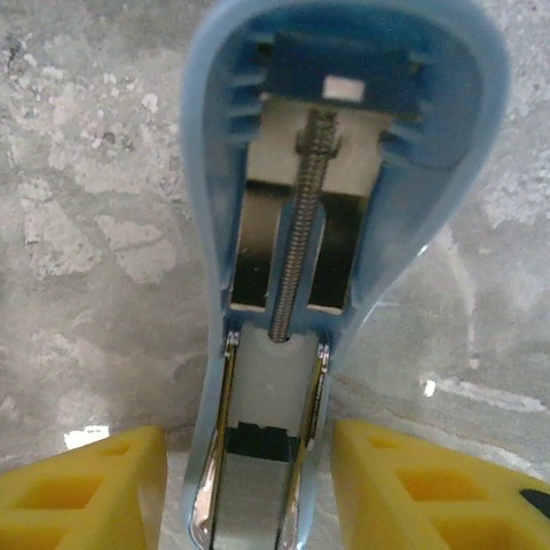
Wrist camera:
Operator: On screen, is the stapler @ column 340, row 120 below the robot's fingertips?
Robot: No.
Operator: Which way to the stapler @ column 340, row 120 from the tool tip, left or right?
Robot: Right.
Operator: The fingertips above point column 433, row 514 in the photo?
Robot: Yes.
